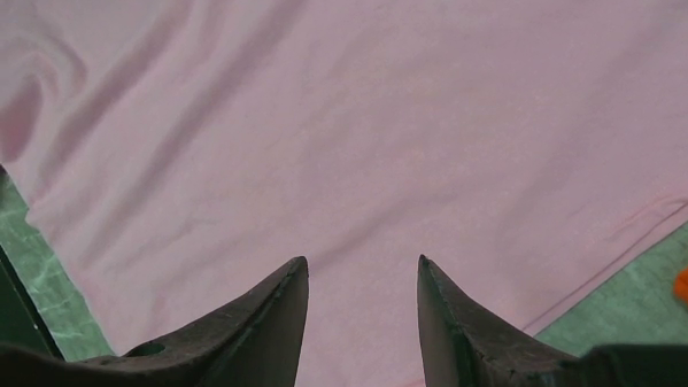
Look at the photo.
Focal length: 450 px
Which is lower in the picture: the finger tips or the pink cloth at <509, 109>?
the finger tips
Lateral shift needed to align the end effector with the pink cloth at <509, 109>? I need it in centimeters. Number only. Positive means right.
8.3
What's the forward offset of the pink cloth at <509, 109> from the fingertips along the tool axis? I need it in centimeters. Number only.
13.9
